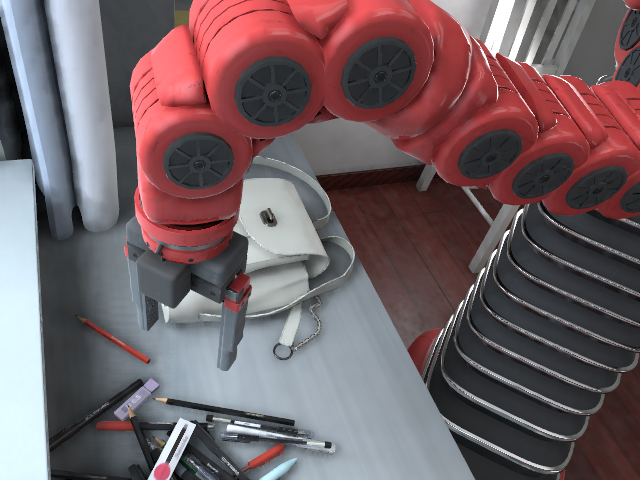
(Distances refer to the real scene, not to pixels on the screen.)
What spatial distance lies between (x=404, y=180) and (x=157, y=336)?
5.560ft

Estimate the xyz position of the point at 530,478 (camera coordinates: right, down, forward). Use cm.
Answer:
(45.6, 51.6, 117.8)

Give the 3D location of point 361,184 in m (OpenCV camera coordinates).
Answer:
(0.168, -0.225, 2.206)

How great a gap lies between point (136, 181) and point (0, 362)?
44.0cm

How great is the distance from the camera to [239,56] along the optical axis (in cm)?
26.0

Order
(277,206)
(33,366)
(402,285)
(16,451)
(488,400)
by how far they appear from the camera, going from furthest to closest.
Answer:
(402,285), (488,400), (277,206), (33,366), (16,451)

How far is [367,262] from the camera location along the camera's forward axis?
1.94m

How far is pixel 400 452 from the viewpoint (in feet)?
2.26

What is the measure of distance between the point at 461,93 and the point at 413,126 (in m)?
0.03

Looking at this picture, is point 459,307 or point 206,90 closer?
point 206,90

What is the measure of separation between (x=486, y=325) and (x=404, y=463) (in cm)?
52.8

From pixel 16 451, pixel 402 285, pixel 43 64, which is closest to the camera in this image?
pixel 16 451

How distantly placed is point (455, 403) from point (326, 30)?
1086 mm

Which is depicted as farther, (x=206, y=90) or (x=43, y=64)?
(x=43, y=64)

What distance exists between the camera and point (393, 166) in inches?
87.13

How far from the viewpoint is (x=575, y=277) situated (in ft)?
3.25

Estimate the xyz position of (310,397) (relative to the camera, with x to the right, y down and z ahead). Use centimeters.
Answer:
(-1.3, 20.8, 71.7)

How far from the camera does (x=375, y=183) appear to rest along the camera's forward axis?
87.90 inches

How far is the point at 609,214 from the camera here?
0.45 m

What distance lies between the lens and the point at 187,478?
1.991ft

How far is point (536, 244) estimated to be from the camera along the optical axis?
3.198ft

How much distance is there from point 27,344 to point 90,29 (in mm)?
363

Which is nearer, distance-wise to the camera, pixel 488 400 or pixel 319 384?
pixel 319 384
